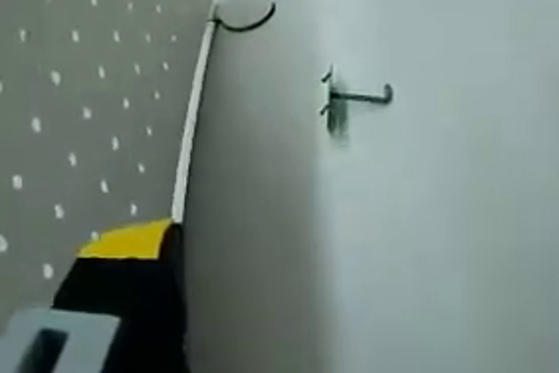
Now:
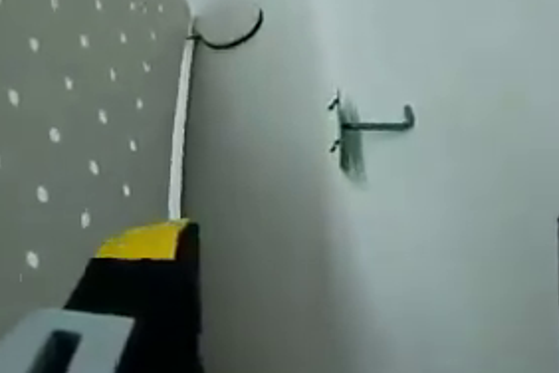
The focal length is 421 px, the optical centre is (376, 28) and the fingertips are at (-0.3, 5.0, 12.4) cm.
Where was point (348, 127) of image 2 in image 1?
[337, 96]
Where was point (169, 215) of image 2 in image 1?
[173, 195]
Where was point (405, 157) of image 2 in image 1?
[384, 128]
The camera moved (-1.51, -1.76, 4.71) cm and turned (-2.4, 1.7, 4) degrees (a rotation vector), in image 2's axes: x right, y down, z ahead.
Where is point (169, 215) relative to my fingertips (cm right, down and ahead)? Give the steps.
In image 1: (173, 195)
Lens distortion: too large to triangulate
Depth ~ 19.5 cm
Right of the camera ~ -11.4 cm
Down from the camera ~ 10.3 cm
Offset = (right, down, depth) - fingertips = (-11.4, 10.3, 19.5) - (-0.3, 5.0, 12.4) = (-11.1, 5.3, 7.1) cm
Between the fingers? no
